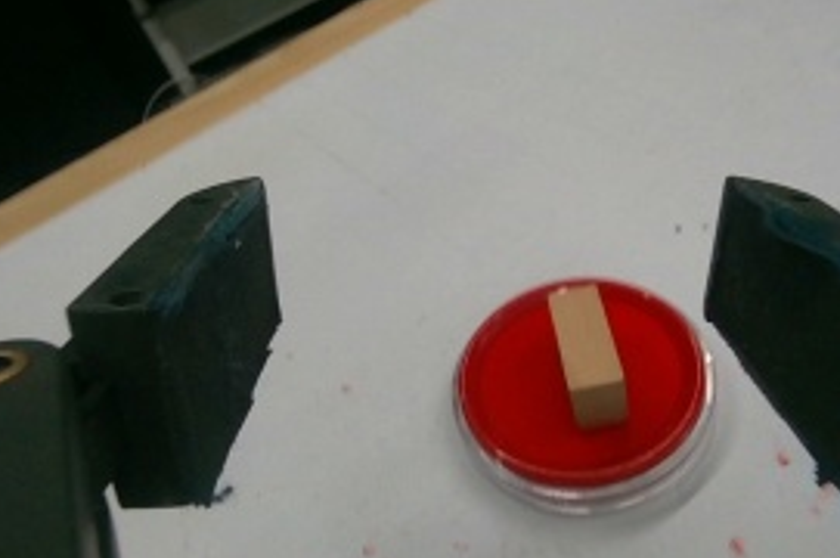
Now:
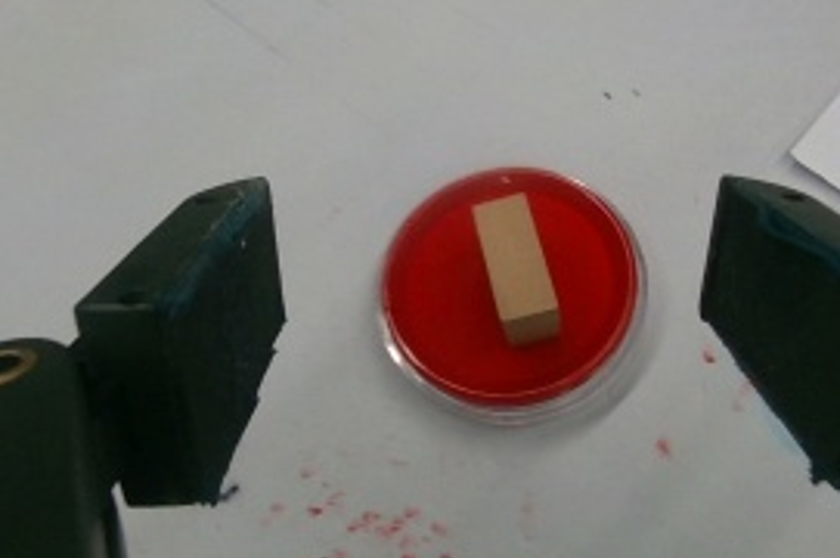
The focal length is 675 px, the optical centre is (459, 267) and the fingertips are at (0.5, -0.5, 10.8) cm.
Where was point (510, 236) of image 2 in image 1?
[581, 316]
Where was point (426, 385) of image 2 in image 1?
[493, 470]
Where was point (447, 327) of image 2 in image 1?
[518, 408]
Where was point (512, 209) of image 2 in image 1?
[584, 296]
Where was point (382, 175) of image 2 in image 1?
[467, 287]
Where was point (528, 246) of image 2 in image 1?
[597, 326]
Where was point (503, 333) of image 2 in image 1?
[572, 413]
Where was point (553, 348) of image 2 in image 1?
[621, 433]
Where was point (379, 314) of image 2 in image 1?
[454, 404]
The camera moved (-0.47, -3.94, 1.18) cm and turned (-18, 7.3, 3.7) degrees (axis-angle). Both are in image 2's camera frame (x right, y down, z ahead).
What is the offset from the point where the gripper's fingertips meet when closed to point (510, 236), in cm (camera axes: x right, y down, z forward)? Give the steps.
Same point in image 1: (581, 316)
Lens distortion: small
Corrected for the turn = (581, 316) rotated by (18, -7.3, -3.7) degrees = (491, 96)
Parallax in y = 96 - 236 = -140 px
Pixels from centre = 96 - 267 = -171 px
Depth = (focal length * move down - pixels from centre * move ahead) / parallax = (675 * (-3.94) - (-171) * 1.18) / (-140) = (-2659.5 - (-201.78)) / (-140) = -2457.72 / (-140) = 17.6 cm
Right of the camera = (x - centre x) * depth / focal length = (510 - 459) * 17.6 / 675 = 1.3 cm
Down from the camera = (y - centre y) * depth / focal length = (236 - 267) * 17.6 / 675 = -0.8 cm
Offset = (right, down, depth) - fingertips = (1.3, -0.8, 17.6) - (0.5, -0.5, 10.8) = (0.8, -0.3, 6.8) cm
If I closed now, would that point be between the fingertips? no
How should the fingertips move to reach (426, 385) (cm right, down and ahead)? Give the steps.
Same point in image 1: (493, 470)
Lens distortion: small
Corrected for the turn = (493, 470) rotated by (18, -7.3, -3.7) degrees = (412, 252)
Parallax in y = 252 - 385 = -133 px
Pixels from centre = 252 - 267 = -15 px
Depth = (focal length * move down - pixels from centre * move ahead) / parallax = (675 * (-3.94) - (-15) * 1.18) / (-133) = (-2659.5 - (-17.7)) / (-133) = -2641.8 / (-133) = 19.9 cm
Right of the camera = (x - centre x) * depth / focal length = (426 - 459) * 19.9 / 675 = -1.0 cm
Down from the camera = (y - centre y) * depth / focal length = (385 - 267) * 19.9 / 675 = 3.5 cm
Offset = (right, down, depth) - fingertips = (-1.0, 3.5, 19.9) - (0.5, -0.5, 10.8) = (-1.5, 4.0, 9.1) cm
If I closed now, would that point be between the fingertips? no
